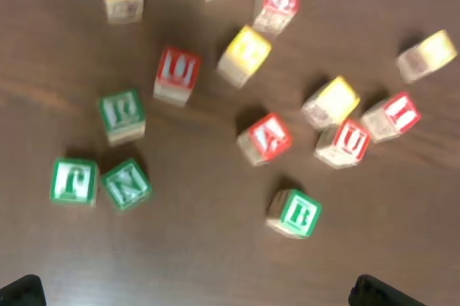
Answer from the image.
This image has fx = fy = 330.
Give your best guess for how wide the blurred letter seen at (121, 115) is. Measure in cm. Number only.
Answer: 3.0
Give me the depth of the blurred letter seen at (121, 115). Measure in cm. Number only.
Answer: 24.4
